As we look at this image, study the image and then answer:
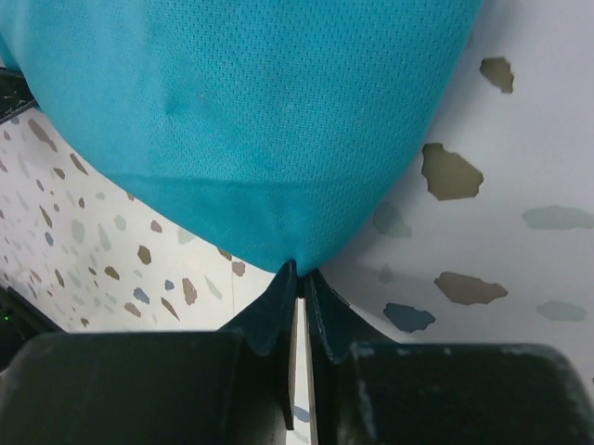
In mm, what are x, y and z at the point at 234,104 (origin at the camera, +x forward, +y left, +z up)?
(108, 21, 37)

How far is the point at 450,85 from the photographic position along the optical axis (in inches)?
3.80

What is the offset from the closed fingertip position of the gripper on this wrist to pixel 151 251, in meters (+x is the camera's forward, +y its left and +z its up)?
(0.068, 0.090, 0.004)

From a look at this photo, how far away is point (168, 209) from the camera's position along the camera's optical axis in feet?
0.48

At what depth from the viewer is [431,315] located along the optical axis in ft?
0.42

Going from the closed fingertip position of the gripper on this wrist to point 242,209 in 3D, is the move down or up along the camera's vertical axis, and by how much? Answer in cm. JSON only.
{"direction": "up", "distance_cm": 2.5}

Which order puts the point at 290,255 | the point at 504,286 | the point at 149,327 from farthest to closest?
the point at 149,327
the point at 290,255
the point at 504,286

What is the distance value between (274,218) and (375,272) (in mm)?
43

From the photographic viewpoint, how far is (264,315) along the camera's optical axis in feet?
0.29

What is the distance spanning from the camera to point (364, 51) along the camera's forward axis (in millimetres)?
90

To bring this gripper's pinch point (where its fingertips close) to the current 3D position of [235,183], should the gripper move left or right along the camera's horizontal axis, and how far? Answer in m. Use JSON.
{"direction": "left", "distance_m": 0.021}

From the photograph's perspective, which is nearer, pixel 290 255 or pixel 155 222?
pixel 290 255

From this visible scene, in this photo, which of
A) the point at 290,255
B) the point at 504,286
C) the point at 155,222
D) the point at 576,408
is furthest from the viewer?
the point at 155,222

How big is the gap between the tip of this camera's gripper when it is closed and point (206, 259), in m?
0.06

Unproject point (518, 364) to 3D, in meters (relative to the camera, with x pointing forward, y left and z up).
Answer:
(0.032, -0.019, -0.012)

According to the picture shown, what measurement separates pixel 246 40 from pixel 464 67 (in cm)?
5.8

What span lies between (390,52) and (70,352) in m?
0.09

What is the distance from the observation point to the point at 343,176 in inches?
4.18

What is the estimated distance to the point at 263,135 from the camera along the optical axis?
0.11 m

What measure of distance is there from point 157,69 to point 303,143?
5.7cm

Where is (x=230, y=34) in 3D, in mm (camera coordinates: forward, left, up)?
(100, 20, 53)

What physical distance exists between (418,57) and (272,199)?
0.06m

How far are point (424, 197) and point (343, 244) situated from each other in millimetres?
31

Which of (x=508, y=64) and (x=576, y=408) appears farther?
(x=508, y=64)

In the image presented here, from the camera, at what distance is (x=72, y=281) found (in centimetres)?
31.3

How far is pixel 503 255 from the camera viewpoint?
4.19 inches
